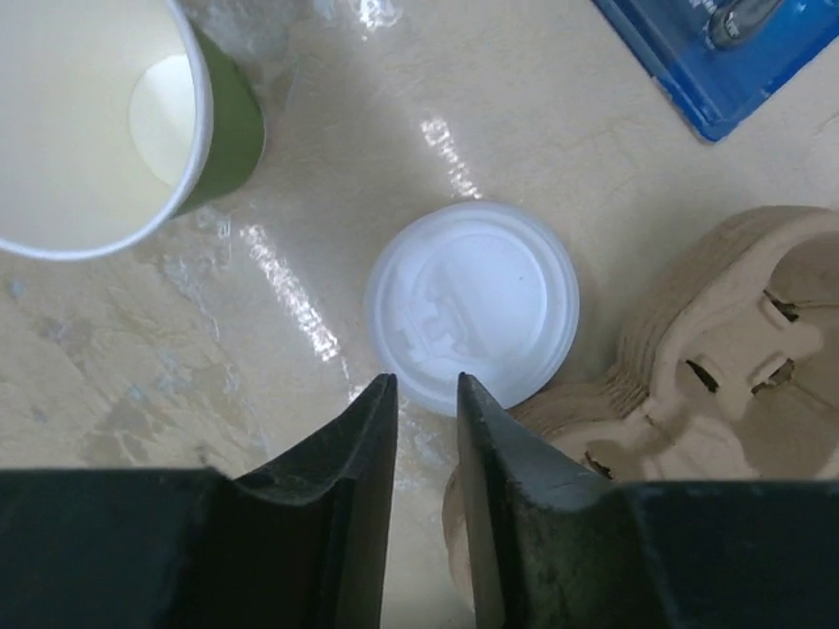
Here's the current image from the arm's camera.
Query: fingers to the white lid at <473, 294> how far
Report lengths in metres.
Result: About 0.090 m.
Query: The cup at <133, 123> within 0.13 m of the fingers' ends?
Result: Nope.
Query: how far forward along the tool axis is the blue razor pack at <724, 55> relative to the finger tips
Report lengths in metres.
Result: About 0.157 m.
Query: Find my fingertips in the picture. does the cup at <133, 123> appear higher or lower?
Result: Higher.
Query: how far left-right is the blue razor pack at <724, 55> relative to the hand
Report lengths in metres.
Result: 0.134 m right.
